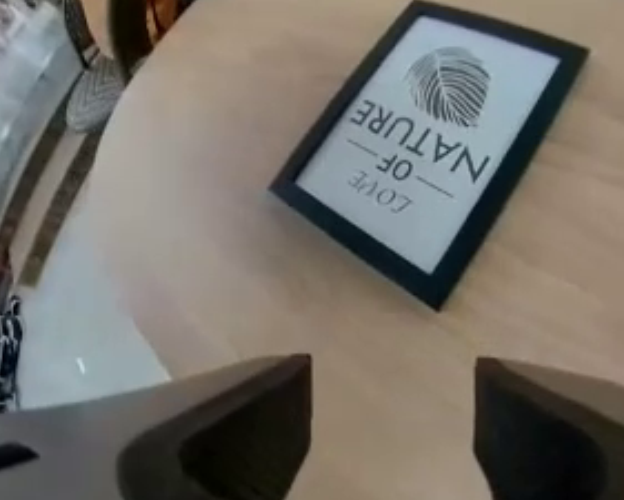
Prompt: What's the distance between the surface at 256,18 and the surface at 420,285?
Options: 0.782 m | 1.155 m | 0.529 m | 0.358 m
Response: 0.358 m

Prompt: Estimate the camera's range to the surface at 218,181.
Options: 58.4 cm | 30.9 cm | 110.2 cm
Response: 30.9 cm

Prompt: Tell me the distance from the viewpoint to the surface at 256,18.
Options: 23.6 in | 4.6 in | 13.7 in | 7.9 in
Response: 13.7 in

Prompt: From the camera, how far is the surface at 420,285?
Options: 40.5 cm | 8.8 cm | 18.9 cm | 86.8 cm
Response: 18.9 cm

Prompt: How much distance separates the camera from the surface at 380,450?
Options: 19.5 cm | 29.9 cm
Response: 19.5 cm

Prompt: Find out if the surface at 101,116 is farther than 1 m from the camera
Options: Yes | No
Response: No

